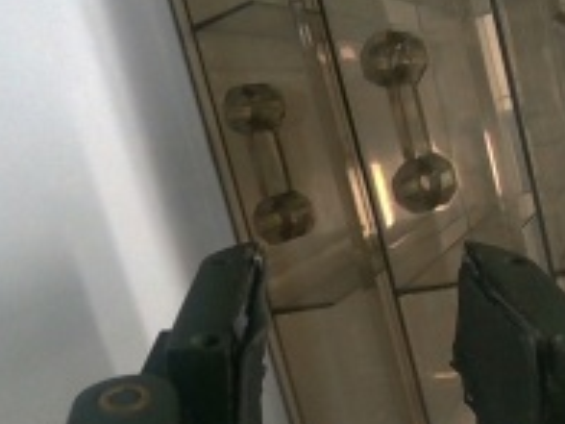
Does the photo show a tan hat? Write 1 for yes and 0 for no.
0

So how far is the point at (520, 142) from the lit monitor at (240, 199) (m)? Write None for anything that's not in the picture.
None

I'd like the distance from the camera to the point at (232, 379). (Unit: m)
0.073

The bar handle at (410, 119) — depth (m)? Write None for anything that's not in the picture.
0.128

